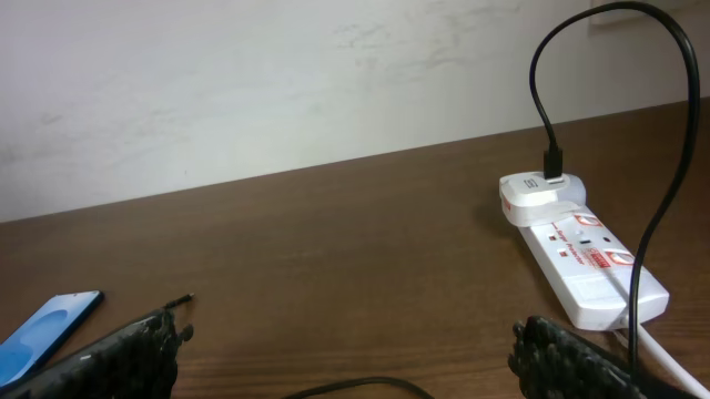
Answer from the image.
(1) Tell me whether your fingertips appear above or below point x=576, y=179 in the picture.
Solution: below
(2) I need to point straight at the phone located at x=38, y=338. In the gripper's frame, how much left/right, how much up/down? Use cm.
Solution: 33.2 cm to the left and 22.0 cm down
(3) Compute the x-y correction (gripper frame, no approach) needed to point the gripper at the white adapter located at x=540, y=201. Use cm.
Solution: 17.3 cm to the right and 6.8 cm down
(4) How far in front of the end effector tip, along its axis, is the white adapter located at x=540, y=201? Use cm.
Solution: 22.9 cm
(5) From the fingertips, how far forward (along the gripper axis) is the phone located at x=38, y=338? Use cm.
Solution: 20.7 cm
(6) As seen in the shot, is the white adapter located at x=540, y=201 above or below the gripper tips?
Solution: above
